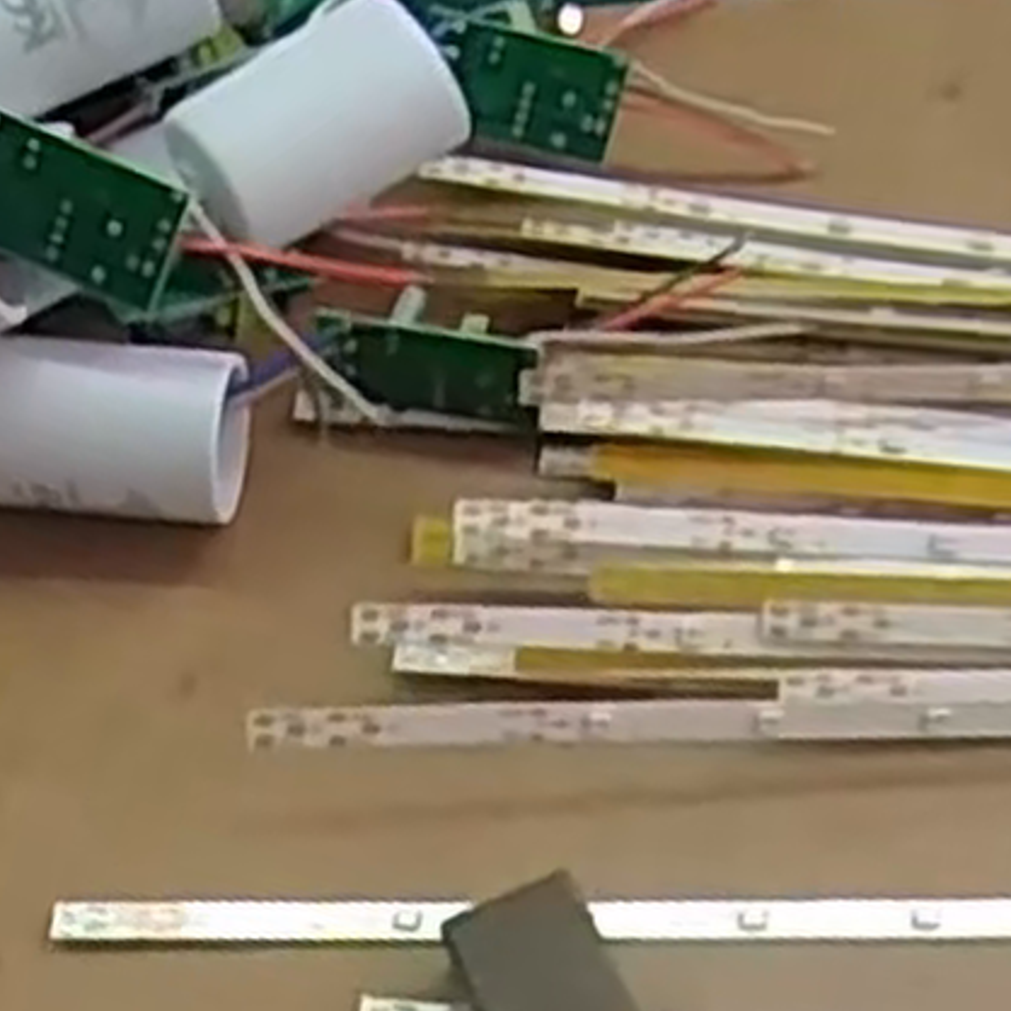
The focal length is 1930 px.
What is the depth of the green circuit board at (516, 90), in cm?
35.0
